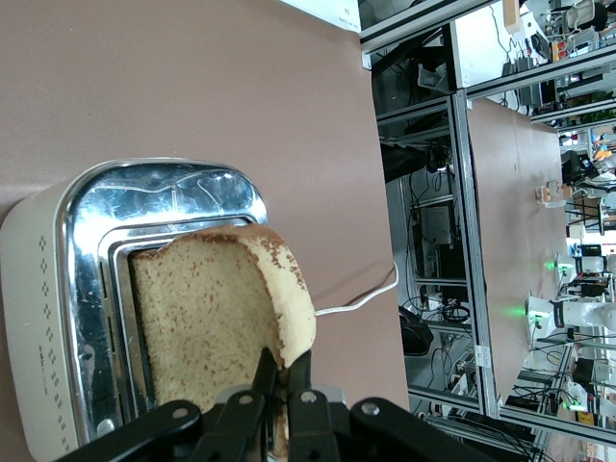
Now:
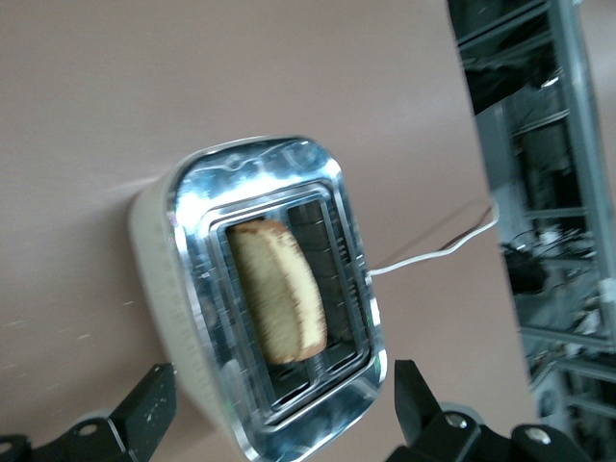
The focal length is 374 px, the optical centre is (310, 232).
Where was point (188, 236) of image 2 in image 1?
[80, 256]
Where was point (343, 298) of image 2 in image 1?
hidden
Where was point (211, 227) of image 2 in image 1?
[111, 249]
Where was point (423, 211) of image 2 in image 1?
[333, 265]
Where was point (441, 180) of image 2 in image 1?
[352, 237]
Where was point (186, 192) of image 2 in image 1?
[88, 203]
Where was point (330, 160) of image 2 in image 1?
[257, 197]
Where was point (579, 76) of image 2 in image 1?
[466, 168]
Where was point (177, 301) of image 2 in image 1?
[48, 336]
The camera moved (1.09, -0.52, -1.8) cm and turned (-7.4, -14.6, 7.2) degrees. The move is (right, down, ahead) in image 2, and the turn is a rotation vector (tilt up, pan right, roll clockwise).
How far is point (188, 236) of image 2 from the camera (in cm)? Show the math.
In image 1: (80, 256)
Lens distortion: small
Without the rotation = (80, 256) rotated by (7.4, 14.6, -7.2) degrees = (197, 227)
Parallax in x = 197 - 188 = 9 px, too small to triangulate
Depth: about 24.4 cm
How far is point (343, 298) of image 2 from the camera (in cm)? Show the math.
In image 1: hidden, so can't triangulate
Depth: about 31.9 cm
